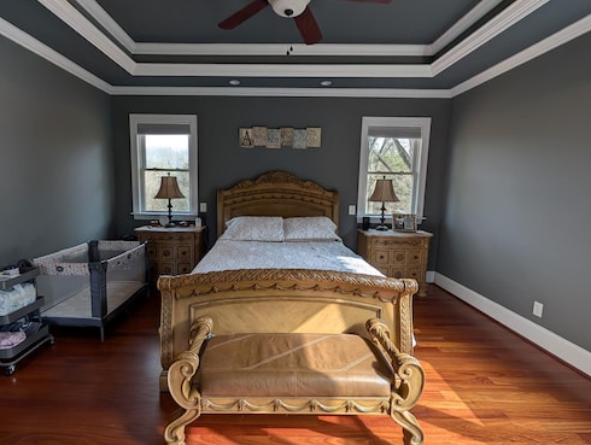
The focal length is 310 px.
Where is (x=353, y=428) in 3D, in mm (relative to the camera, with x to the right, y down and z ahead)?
(329, 1204, 1836)

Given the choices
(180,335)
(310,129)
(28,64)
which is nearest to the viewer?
(180,335)

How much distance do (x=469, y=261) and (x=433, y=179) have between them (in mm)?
1212

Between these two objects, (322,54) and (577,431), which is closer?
(577,431)

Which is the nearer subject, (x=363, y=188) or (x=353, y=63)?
(x=353, y=63)

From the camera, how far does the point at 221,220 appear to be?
4108 mm

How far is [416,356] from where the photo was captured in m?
2.68

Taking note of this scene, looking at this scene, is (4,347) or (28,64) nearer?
(4,347)

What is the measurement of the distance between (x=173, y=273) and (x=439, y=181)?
3788 mm

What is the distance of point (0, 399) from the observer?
1.81 meters

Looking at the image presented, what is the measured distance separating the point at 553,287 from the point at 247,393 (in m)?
2.73

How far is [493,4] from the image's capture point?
275 centimetres

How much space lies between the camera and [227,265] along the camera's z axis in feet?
8.07

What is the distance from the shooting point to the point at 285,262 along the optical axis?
261 centimetres

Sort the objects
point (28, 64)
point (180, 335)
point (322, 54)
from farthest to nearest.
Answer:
point (322, 54)
point (28, 64)
point (180, 335)

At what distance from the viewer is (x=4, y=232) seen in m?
2.37

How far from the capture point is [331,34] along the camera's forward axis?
324 centimetres

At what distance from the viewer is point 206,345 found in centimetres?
172

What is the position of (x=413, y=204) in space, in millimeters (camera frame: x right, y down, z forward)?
(1614, -250, 4521)

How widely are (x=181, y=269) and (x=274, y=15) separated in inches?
117

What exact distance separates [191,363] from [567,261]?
9.76 ft

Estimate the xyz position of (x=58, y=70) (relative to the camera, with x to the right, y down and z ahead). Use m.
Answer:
(-2.44, -1.55, 2.98)

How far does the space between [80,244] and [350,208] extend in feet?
11.2
